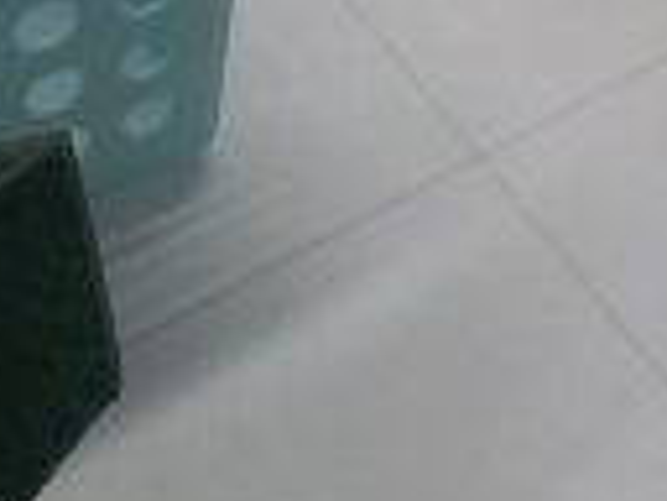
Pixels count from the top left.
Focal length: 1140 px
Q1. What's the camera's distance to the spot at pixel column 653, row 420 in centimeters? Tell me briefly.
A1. It's roughly 20.2 cm from the lens.

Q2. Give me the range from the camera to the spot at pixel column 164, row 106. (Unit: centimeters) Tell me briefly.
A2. I'd say 19.9 cm.

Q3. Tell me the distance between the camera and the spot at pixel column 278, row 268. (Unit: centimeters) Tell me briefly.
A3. Close to 21.1 cm.

